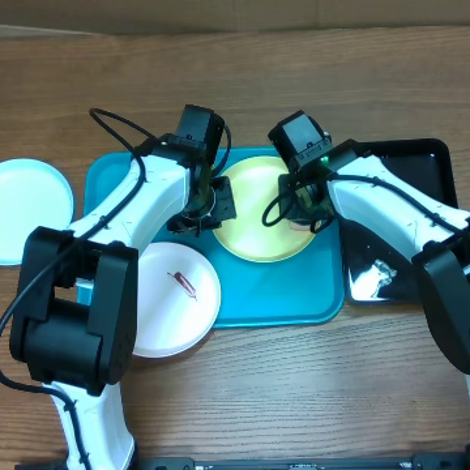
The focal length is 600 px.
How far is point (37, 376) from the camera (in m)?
0.53
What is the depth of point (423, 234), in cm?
53.8
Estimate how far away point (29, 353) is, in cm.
50.8
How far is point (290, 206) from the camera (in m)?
0.86
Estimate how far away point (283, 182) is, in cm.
86.6
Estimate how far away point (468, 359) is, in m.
0.52
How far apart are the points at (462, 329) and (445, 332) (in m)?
0.03
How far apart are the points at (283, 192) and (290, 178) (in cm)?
2.3
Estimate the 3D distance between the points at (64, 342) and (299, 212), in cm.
44.3
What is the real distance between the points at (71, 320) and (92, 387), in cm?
6.2
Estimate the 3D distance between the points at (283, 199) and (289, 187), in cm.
1.9
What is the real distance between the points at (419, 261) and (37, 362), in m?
0.34
